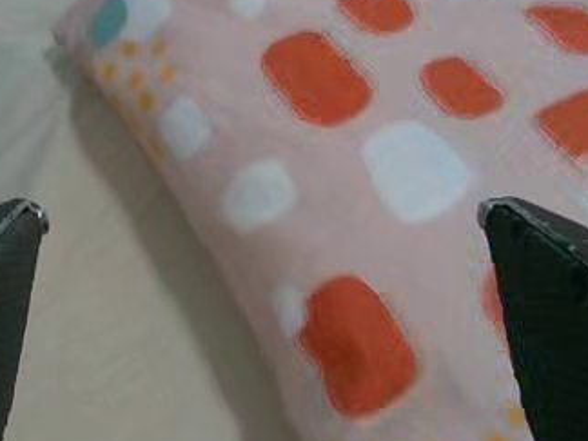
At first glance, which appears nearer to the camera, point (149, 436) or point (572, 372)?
point (572, 372)

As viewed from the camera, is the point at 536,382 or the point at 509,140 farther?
the point at 509,140

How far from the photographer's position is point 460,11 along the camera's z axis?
1.488 feet

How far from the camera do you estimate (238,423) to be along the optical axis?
17.88 inches

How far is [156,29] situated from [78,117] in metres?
0.150

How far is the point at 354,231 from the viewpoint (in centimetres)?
37.7

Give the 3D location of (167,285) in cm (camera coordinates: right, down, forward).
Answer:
(-8.7, 4.4, 50.3)

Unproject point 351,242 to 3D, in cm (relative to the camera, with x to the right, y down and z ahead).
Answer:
(2.7, 1.0, 37.5)

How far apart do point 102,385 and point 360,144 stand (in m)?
0.227

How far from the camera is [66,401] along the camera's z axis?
18.36 inches

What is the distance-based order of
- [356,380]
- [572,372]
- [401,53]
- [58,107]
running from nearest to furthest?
[572,372] < [356,380] < [401,53] < [58,107]

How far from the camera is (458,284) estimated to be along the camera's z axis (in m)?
0.357

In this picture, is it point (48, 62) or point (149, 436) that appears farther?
point (48, 62)

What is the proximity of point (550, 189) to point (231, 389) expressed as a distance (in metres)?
0.222

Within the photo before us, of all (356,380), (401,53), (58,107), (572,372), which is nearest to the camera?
(572,372)

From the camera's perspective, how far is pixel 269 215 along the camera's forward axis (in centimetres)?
39.5

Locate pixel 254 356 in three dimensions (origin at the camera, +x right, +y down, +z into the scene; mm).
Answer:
(-26, 84, 470)

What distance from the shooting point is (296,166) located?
399mm

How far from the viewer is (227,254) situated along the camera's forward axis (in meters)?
0.415

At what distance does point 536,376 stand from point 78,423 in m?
0.407

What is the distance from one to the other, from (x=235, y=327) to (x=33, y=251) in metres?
0.379

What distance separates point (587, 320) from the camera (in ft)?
0.288
